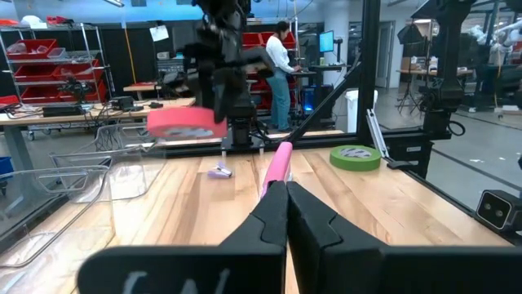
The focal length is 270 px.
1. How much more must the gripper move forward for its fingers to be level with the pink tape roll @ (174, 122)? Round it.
about 0.25 m
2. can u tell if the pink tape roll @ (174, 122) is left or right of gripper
left
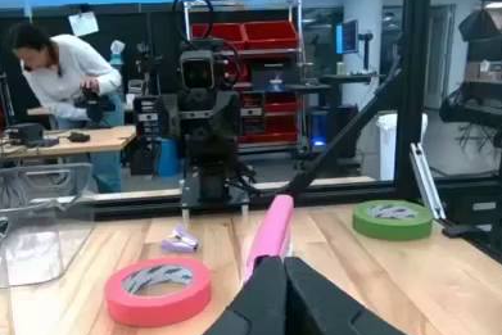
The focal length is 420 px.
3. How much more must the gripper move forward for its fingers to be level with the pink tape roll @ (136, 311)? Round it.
about 0.27 m
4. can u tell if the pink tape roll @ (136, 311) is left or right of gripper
left
